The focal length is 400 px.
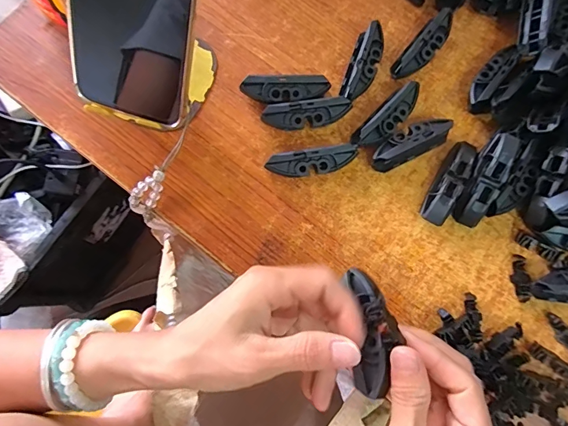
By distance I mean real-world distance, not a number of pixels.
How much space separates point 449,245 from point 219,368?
203 millimetres

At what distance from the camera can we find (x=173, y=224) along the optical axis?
31.5 centimetres

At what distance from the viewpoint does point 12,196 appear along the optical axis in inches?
23.99

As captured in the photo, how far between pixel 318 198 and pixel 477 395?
6.77 inches

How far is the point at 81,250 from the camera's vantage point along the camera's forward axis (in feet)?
2.30

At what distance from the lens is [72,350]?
252 millimetres

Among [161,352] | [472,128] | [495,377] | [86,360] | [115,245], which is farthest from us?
[115,245]

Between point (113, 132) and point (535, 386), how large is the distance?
1.227ft

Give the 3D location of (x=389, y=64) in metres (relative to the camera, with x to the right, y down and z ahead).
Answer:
(0.092, -0.129, 0.346)

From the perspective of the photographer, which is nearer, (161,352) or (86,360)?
(161,352)

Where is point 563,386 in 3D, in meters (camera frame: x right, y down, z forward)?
(0.203, 0.126, 0.290)

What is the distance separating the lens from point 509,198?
0.30m

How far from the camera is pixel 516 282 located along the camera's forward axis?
30.7 centimetres

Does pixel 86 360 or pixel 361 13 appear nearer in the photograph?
pixel 86 360

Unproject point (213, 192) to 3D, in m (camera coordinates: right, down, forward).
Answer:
(-0.057, -0.016, 0.319)

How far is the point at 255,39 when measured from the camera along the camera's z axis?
350mm

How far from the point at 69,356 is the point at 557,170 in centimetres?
36.2

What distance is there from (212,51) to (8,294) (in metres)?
0.48

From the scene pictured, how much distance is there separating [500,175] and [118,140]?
0.30 m

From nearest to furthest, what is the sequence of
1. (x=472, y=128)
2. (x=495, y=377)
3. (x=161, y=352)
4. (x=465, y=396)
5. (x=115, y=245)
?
(x=465, y=396)
(x=161, y=352)
(x=495, y=377)
(x=472, y=128)
(x=115, y=245)

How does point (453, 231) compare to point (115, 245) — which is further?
point (115, 245)

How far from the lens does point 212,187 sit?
321 millimetres

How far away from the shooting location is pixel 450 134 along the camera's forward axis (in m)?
0.33
